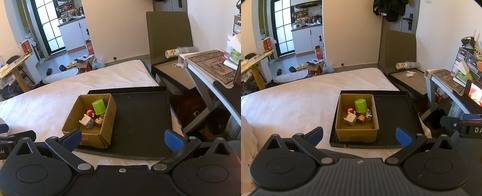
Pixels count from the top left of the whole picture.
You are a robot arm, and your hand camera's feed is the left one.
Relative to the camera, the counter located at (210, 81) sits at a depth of 11 inches.
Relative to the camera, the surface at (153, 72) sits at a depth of 31 inches.
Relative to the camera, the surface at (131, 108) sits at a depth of 22 inches.
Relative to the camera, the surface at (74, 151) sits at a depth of 17 inches.
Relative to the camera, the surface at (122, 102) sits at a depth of 23 inches.
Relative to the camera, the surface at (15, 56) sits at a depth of 55 inches.
